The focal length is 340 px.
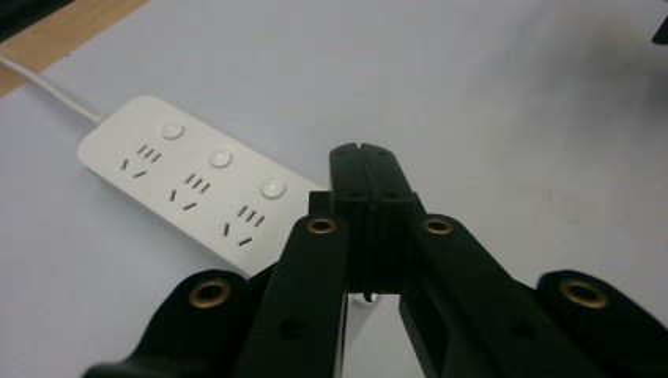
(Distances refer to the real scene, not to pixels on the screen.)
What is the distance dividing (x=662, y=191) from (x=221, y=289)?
326mm

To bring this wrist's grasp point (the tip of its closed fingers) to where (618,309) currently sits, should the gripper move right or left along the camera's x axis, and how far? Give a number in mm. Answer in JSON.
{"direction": "right", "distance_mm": 38}

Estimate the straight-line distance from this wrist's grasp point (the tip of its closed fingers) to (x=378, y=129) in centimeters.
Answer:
17.2

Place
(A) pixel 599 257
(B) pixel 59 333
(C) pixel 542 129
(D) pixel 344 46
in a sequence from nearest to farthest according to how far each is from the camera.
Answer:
(B) pixel 59 333, (A) pixel 599 257, (C) pixel 542 129, (D) pixel 344 46

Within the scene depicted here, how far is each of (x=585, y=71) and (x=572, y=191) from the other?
0.451 ft

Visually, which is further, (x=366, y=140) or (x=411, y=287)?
(x=366, y=140)

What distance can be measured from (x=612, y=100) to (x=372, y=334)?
29.0 centimetres

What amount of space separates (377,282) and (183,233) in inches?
6.09

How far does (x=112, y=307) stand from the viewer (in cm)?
20.5

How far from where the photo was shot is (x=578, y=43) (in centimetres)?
33.2

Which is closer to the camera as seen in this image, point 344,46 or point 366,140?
point 366,140

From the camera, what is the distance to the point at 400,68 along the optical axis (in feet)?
1.016

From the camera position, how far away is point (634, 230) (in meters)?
0.237

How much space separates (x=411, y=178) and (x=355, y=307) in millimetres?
102

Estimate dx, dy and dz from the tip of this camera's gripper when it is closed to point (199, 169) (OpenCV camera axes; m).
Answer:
(-0.096, -0.015, 0.106)

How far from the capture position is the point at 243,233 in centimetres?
19.8

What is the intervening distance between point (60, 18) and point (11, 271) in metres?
0.277

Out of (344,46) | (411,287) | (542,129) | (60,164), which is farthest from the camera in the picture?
(344,46)

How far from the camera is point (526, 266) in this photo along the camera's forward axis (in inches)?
8.76

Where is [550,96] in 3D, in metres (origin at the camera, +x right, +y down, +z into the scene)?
(0.189, -0.081, 0.296)

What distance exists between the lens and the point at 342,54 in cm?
31.6

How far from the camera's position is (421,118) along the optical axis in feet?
0.922

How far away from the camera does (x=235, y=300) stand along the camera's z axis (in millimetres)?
61

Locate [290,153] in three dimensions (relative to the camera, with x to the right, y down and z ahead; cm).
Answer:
(-3.3, -2.7, 26.2)

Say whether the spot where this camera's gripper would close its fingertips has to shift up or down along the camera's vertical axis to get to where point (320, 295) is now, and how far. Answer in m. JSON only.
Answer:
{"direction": "down", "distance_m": 0.016}

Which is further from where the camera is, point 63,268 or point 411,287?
point 63,268

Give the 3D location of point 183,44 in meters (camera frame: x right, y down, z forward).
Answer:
(-0.141, -0.135, 0.318)
